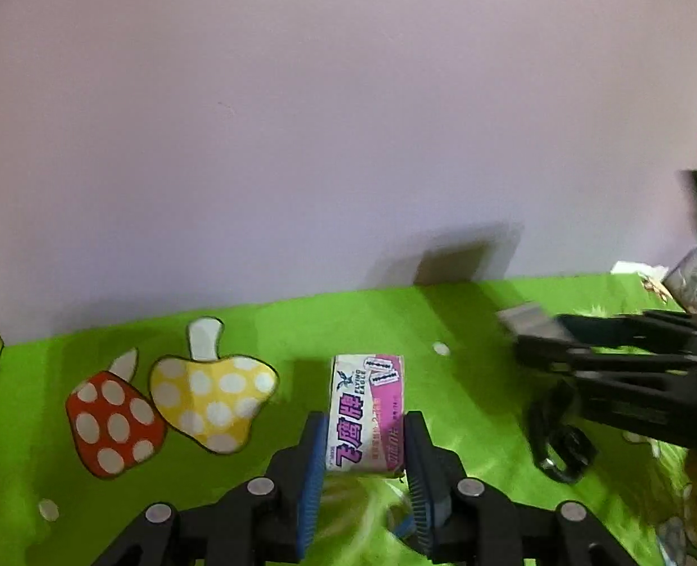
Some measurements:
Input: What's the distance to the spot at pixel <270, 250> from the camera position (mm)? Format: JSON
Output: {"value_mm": 181}
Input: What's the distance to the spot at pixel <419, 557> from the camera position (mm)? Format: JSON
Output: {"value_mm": 104}
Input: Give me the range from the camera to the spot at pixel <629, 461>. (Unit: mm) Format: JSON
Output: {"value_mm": 143}
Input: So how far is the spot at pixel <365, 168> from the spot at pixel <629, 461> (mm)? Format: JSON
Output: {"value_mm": 240}
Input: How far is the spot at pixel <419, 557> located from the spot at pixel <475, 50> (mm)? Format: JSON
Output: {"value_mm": 237}
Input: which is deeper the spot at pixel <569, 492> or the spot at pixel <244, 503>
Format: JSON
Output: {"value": "spot at pixel <569, 492>"}
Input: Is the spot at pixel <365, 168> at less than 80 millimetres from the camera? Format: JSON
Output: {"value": false}
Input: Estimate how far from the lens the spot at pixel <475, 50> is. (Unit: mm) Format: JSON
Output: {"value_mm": 141}
